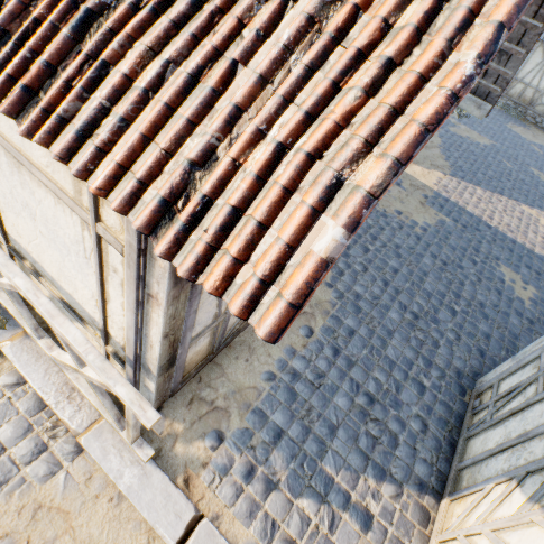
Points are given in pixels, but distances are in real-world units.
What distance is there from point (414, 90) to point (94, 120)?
73.7 inches

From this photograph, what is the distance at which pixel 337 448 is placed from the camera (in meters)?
4.61

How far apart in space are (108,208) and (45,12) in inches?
56.2

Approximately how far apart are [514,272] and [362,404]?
5.72 meters

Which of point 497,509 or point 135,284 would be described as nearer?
point 135,284

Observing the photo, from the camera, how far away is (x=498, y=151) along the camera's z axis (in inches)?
526

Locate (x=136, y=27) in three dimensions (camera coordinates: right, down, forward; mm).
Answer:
(-851, -1547, 2175)

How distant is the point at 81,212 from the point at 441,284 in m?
6.63

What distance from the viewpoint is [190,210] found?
77.8 inches

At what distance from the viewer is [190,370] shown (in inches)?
179

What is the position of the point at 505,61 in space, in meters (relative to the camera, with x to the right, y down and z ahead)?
(3.17, -2.87, 4.44)

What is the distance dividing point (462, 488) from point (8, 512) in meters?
4.65

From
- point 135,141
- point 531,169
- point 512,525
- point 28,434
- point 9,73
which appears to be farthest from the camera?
point 531,169

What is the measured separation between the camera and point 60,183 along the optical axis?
8.97ft

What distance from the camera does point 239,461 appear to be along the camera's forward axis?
4.25 meters

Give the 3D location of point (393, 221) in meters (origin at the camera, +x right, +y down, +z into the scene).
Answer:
(2.85, -1.21, 8.15)

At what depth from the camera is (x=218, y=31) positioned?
2.08 m

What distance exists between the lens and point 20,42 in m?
2.43

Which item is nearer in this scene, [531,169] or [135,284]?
[135,284]

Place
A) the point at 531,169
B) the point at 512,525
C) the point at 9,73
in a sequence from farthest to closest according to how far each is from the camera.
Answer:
the point at 531,169, the point at 512,525, the point at 9,73

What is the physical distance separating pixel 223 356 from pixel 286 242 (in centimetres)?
349

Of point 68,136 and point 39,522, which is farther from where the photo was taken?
point 39,522

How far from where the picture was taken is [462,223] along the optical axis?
29.4 ft
